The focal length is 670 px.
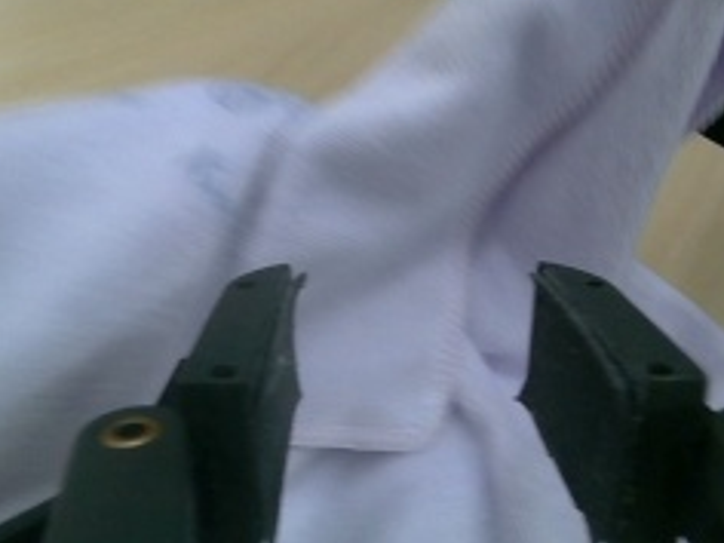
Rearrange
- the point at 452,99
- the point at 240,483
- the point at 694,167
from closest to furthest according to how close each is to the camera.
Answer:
1. the point at 240,483
2. the point at 452,99
3. the point at 694,167

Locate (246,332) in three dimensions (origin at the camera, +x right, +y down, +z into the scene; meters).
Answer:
(-0.014, 0.008, 0.082)

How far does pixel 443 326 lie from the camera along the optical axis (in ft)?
0.731

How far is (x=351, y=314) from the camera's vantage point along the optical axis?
214 mm

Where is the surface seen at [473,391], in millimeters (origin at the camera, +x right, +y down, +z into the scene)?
(37, 40, 223)

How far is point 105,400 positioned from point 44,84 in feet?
0.539

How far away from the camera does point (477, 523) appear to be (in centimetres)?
19.7

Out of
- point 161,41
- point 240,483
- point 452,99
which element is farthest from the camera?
point 161,41

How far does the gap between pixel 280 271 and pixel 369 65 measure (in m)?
0.292

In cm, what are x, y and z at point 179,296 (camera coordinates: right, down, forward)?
(-5.4, 0.7, 19.7)

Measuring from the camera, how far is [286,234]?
0.206m

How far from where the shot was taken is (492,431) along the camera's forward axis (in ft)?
0.717

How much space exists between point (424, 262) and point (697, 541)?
150 mm

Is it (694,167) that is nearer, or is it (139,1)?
(139,1)

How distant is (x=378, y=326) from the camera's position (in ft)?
0.707

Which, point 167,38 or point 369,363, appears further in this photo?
point 167,38

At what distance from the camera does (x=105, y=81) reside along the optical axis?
11.48 inches

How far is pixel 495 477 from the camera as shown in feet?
0.688

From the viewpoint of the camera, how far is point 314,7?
1.322 ft

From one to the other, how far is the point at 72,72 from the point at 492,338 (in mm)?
214

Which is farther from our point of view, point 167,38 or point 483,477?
point 167,38

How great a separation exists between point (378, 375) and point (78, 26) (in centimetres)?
23.2

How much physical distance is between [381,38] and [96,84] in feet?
0.592
